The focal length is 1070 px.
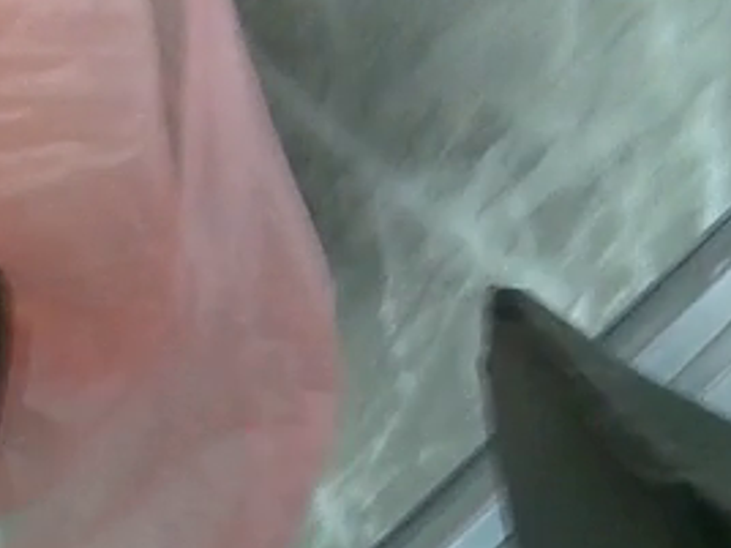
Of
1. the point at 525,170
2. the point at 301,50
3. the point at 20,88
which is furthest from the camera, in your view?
the point at 525,170

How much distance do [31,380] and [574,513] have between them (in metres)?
0.07

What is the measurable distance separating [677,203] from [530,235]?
0.123 feet

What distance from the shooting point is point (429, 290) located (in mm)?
231

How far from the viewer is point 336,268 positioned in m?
0.22

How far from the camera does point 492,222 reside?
0.23m

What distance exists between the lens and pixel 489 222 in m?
0.23

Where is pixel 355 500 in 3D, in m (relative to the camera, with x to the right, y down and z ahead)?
(-0.002, 0.048, 0.236)

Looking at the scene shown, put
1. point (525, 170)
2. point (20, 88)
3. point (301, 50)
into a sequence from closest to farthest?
point (20, 88) → point (301, 50) → point (525, 170)

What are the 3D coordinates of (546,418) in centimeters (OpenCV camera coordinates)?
(2.0, 1.6, 12.3)

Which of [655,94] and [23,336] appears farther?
[655,94]

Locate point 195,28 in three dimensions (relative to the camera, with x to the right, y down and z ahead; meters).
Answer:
(-0.025, -0.037, 0.156)

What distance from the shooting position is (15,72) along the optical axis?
0.14 m

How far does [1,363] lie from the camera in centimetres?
14.7

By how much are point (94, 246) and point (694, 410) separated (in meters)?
0.08

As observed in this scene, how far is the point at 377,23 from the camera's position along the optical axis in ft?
0.70

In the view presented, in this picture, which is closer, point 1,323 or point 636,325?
point 1,323

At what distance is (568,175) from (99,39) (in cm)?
12.7

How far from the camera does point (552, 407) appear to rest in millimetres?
120

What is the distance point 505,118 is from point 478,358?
0.173ft

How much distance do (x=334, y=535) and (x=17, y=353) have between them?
0.11m

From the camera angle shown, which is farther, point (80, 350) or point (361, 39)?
point (361, 39)

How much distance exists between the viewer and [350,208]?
0.22m
